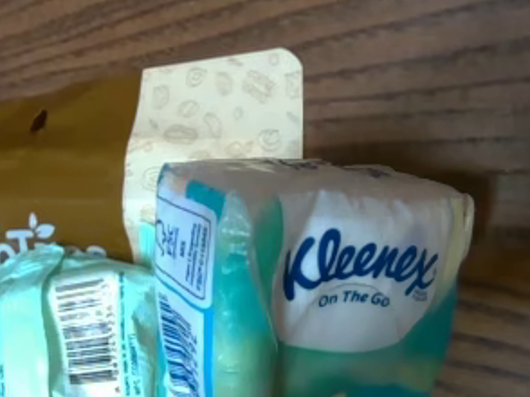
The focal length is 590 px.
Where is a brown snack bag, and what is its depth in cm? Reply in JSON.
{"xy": [27, 172], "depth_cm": 16.0}
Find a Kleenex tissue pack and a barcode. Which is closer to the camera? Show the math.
Kleenex tissue pack: pixel (307, 258), depth ≈ 8.0 cm
Barcode: pixel (83, 296), depth ≈ 13.6 cm
Comparison: 8.0 < 13.6
Closer: Kleenex tissue pack
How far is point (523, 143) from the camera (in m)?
0.110
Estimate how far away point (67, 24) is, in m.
0.164
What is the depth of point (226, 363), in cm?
7.7
